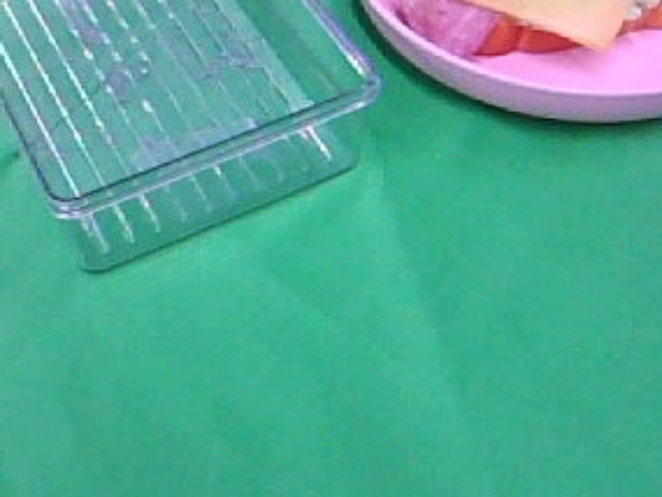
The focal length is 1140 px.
Tell me the distance from the viewpoint to the spot at pixel <149, 110>. 48.8 centimetres
Hey, which is nearer the camera, the spot at pixel <131, 73> or the spot at pixel <658, 310>? the spot at pixel <658, 310>
please estimate depth for the spot at pixel <365, 347> 41.9 centimetres
